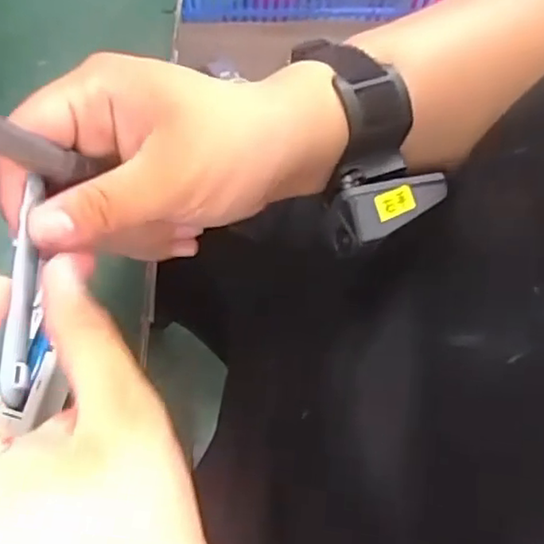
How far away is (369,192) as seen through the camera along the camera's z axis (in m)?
0.309

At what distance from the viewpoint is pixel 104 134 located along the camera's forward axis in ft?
0.867

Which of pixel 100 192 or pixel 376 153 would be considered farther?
pixel 376 153

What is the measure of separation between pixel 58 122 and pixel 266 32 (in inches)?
42.58

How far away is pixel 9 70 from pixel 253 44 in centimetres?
92.4

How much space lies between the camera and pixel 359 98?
0.992 ft

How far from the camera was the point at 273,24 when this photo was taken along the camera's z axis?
1.240m

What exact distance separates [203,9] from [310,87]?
0.993 m

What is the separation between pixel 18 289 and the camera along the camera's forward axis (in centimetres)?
22.5

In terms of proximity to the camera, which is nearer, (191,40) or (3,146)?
(3,146)

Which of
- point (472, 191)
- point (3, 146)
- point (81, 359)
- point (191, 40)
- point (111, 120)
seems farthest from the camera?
point (191, 40)

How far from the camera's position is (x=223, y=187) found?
264 millimetres

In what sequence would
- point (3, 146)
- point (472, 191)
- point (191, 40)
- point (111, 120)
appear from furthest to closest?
1. point (191, 40)
2. point (472, 191)
3. point (111, 120)
4. point (3, 146)

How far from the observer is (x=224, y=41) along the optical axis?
1.254 meters

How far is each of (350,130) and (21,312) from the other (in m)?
0.170

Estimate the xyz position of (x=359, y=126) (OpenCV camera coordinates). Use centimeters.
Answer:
(3.9, -6.6, 30.3)

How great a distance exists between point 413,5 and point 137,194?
1.128m

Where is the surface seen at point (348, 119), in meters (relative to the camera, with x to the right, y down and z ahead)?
(0.034, -0.069, 0.301)

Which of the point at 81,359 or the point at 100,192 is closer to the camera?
the point at 81,359

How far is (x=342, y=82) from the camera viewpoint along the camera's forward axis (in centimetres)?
30.5

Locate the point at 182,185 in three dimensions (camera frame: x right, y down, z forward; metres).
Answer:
(-0.037, -0.035, 0.256)

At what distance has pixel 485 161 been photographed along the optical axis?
0.316 m

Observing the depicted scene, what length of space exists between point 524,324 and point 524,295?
12 millimetres
